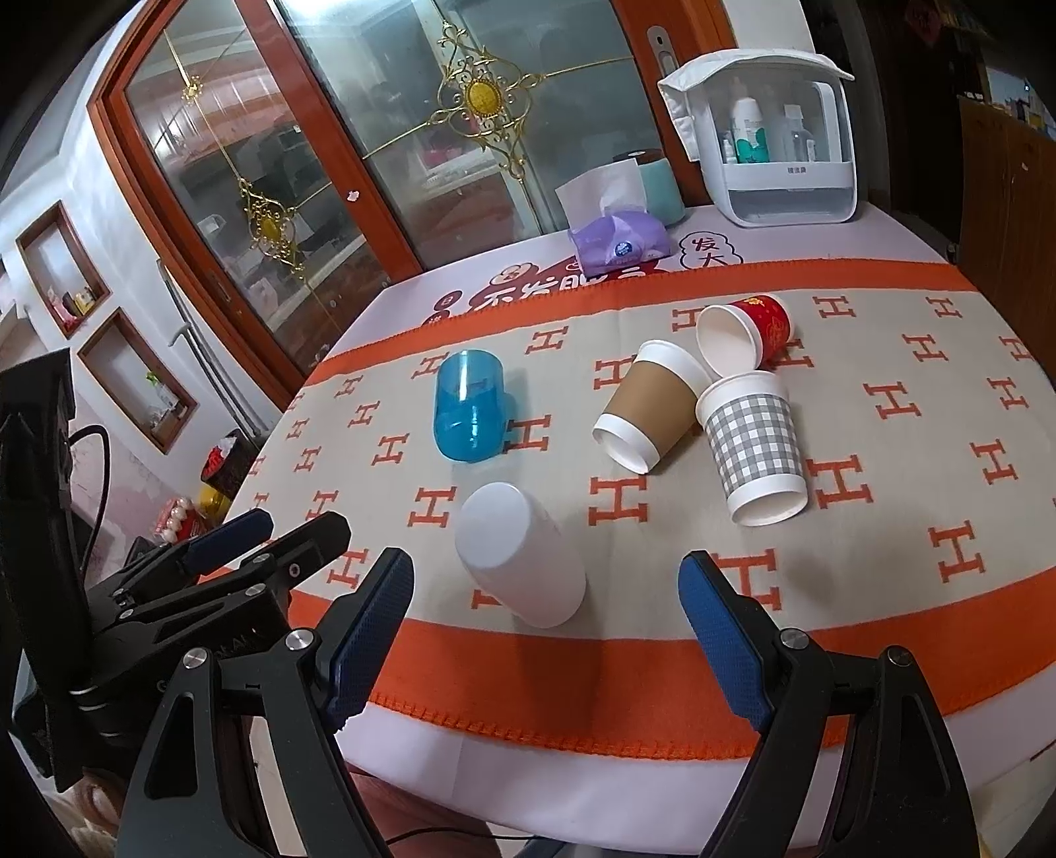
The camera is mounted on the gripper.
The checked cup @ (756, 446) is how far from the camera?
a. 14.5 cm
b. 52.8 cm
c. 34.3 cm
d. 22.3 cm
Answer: d.
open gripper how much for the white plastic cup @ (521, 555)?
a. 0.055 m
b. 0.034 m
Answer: a.
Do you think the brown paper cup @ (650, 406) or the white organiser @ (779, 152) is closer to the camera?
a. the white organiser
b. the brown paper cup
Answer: b.
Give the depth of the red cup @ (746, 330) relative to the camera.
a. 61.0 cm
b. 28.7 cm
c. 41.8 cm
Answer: b.
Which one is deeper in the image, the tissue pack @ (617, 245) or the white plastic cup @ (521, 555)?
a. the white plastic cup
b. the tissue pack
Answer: b.
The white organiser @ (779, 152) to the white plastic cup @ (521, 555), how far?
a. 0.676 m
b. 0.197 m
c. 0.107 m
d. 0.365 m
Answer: a.
